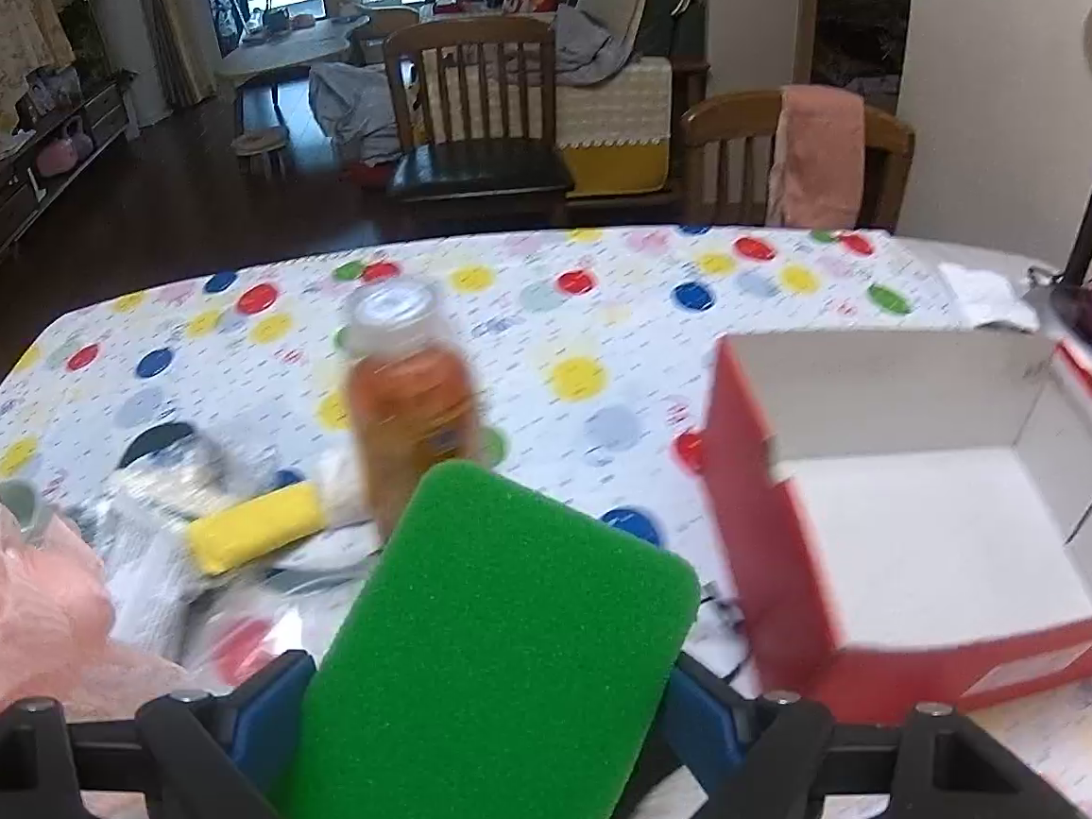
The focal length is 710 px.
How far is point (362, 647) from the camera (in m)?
0.13
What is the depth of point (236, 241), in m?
2.33
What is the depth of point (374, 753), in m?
0.13
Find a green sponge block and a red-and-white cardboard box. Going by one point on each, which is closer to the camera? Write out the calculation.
Green sponge block: at (481, 705), depth ≈ 13.0 cm
Red-and-white cardboard box: at (937, 517), depth ≈ 39.8 cm
Comparison: 13.0 < 39.8
Closer to the camera: green sponge block
